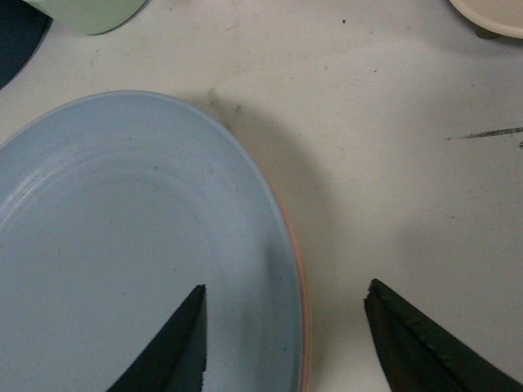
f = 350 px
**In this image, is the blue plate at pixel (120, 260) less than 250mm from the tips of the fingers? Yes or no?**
yes

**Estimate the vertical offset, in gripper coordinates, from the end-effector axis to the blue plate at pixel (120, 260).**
down by 47mm

